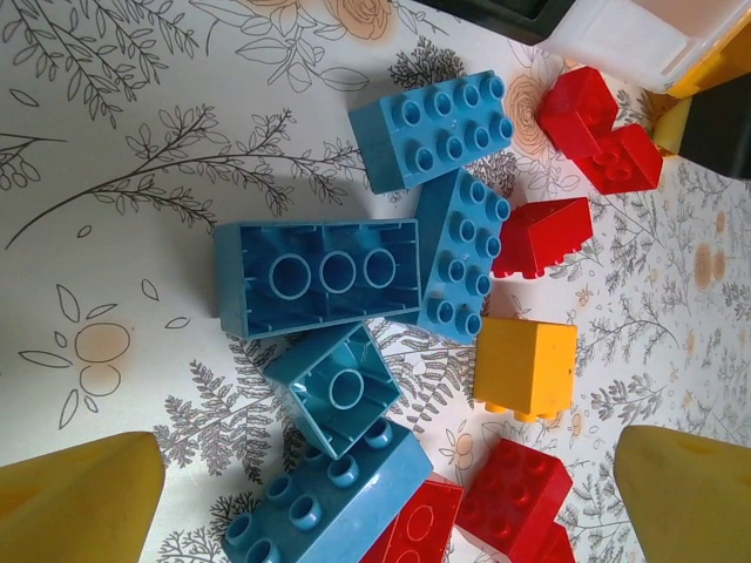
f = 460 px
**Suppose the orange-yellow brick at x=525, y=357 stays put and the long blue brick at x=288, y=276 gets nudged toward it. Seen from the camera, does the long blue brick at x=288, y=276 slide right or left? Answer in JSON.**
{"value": "right"}

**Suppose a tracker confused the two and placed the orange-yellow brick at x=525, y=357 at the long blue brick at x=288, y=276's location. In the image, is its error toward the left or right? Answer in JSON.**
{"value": "left"}

